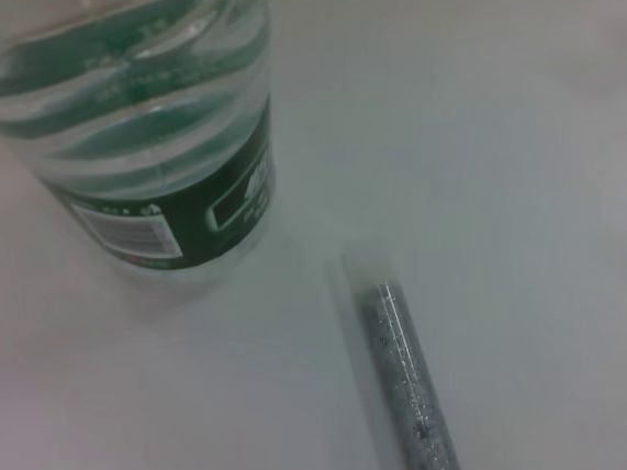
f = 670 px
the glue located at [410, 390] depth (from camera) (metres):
0.20
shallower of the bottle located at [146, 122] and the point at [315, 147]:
bottle located at [146, 122]
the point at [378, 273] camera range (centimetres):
22
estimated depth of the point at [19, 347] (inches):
8
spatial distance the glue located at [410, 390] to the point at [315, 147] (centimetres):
9
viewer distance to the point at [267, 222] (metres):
0.21
